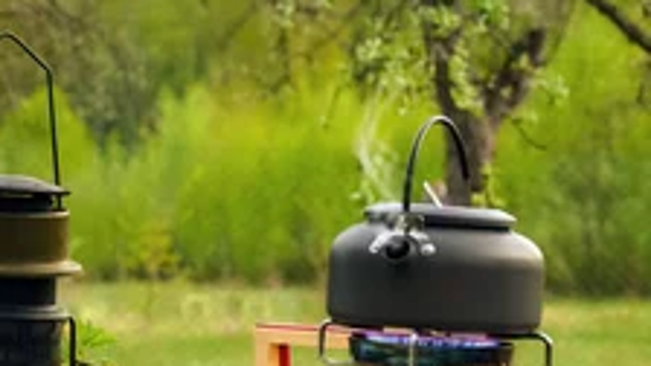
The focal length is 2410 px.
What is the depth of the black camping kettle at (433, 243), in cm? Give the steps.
Opposite edges: (436, 115), (436, 333)
True size ≈ 25.5 cm
Apparent size = 333 − 115 = 218 px
Distance = focal length × true size ÷ apparent size = 2410 × 25.5 ÷ 218 = 281.9 cm
